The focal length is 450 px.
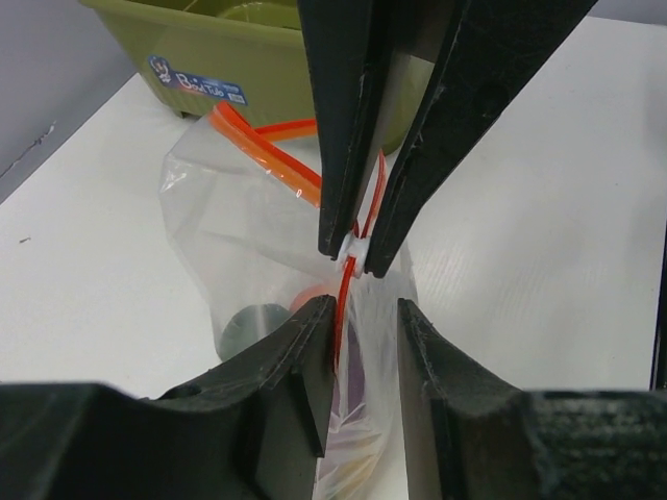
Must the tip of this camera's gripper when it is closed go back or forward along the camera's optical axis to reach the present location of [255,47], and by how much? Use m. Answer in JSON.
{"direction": "forward", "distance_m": 0.261}

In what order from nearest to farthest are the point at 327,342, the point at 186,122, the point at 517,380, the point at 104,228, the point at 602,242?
1. the point at 327,342
2. the point at 517,380
3. the point at 602,242
4. the point at 104,228
5. the point at 186,122

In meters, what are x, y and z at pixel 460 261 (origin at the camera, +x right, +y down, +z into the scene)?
(0.121, 0.012, 0.422)

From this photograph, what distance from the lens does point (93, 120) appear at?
0.630 meters

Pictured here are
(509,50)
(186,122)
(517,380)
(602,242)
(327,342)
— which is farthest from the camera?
(186,122)

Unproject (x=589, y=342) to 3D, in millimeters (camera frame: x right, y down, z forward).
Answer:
(216, 78, 359)

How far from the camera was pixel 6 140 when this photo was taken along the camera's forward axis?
596 mm

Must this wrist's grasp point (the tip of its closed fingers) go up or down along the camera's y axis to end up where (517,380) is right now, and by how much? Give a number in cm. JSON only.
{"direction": "down", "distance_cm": 8.9}

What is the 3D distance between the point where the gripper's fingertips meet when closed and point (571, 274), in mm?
323

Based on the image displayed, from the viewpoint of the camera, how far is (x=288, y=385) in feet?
0.283

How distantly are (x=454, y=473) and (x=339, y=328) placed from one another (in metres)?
0.097

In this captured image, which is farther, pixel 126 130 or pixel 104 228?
pixel 126 130

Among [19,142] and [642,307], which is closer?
[642,307]

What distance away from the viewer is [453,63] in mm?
100

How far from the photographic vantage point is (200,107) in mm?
546

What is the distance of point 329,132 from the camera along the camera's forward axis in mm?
127

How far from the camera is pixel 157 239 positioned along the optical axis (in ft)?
1.636

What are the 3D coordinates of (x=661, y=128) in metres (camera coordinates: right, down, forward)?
(0.368, -0.137, 0.471)

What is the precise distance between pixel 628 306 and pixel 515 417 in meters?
0.419

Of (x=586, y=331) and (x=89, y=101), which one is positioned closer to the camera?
(x=586, y=331)

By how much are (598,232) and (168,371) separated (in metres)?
0.421

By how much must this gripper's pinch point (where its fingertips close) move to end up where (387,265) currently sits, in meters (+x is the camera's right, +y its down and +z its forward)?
(0.008, -0.013, 0.006)

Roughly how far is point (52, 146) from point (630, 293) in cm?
68.7

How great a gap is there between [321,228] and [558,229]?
35.1 cm

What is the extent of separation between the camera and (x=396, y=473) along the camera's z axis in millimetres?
333

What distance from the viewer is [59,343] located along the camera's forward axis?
44.8 cm

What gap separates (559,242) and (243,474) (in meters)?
0.424
